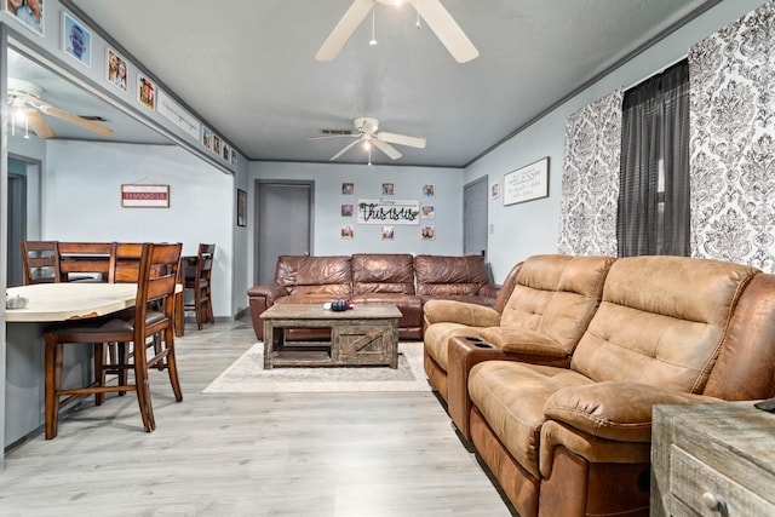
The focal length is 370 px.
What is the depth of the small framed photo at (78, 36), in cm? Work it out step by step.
Edge pixels: (63, 12), (89, 67)
Physical size ≈ 35.5 cm
Apparent size = √((89 − 63)² + (67 − 12)²) = 61 px
Depth = focal length × physical size ÷ apparent size = 370 × 35.5 ÷ 61 = 215.3 cm
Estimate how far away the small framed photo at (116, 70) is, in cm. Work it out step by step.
Edge pixels: (107, 48), (126, 92)
Physical size ≈ 33.0 cm
Apparent size = √((126 − 107)² + (92 − 48)²) = 48 px
Depth = focal length × physical size ÷ apparent size = 370 × 33.0 ÷ 48 = 254.4 cm
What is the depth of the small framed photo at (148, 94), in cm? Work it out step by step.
Edge pixels: (140, 75), (153, 109)
Physical size ≈ 28.6 cm
Apparent size = √((153 − 140)² + (109 − 75)²) = 36 px
Depth = focal length × physical size ÷ apparent size = 370 × 28.6 ÷ 36 = 293.9 cm
